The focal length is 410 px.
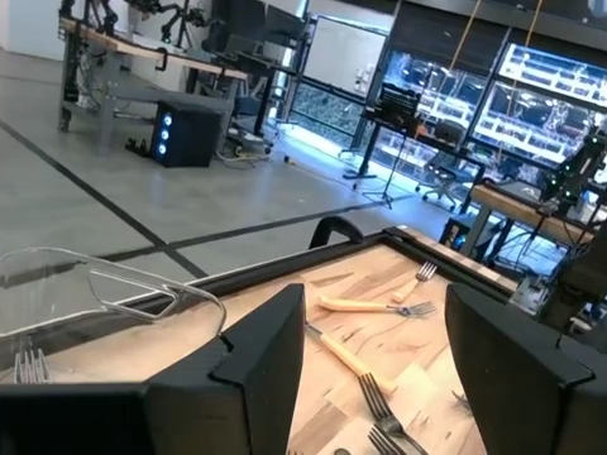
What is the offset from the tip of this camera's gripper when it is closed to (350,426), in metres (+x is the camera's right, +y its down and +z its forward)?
(0.027, 0.172, 0.281)

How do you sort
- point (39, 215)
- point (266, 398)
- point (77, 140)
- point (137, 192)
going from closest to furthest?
point (266, 398)
point (39, 215)
point (137, 192)
point (77, 140)

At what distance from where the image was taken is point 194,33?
3610 mm

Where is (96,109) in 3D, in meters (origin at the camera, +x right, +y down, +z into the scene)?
(-1.685, -0.970, 3.502)

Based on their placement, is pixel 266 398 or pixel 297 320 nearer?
pixel 266 398

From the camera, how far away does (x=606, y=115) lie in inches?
143.94

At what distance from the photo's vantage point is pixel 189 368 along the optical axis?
0.064m

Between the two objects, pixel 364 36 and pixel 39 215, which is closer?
pixel 39 215

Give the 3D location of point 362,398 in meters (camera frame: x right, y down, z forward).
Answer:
(0.063, 0.183, 0.430)

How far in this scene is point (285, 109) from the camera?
211.20 inches

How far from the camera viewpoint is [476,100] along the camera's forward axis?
4235 millimetres

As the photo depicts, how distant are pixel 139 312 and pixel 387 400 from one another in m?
0.273

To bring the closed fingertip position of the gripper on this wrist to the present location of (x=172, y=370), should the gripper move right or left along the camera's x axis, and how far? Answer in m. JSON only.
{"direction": "left", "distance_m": 0.039}

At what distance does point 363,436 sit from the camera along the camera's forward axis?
1.253 feet

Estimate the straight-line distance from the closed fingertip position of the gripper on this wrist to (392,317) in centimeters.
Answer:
51.9

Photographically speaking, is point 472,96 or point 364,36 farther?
point 364,36

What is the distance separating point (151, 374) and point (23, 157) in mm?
3029

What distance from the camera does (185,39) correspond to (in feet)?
11.750

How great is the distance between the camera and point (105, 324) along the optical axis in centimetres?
40.6

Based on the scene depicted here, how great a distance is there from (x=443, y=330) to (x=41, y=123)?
12.717 feet

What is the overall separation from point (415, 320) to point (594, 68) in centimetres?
437.6

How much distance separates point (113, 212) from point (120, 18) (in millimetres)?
1774

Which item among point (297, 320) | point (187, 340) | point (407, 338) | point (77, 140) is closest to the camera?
point (297, 320)

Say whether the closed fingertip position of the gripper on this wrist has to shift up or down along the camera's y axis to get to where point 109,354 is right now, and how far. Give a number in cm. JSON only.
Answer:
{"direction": "down", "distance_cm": 9.8}

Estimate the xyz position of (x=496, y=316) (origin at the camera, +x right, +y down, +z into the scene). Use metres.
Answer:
(0.040, 0.018, 0.081)

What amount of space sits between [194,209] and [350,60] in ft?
9.972

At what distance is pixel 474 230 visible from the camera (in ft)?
6.856
